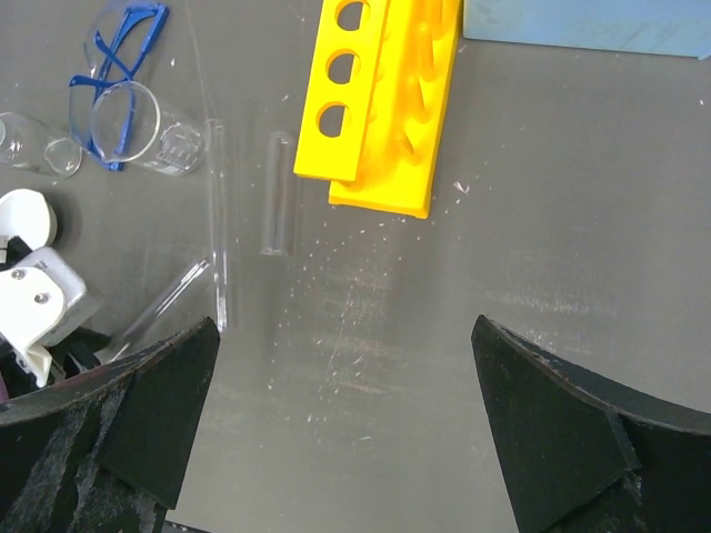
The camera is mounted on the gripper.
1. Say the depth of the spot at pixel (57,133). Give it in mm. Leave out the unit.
382
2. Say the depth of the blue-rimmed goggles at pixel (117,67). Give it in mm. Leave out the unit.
393
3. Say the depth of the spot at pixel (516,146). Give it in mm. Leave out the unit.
323
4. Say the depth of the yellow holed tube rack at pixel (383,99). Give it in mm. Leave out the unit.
258
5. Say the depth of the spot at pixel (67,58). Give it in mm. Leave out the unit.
404
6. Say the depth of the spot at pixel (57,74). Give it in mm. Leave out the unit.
406
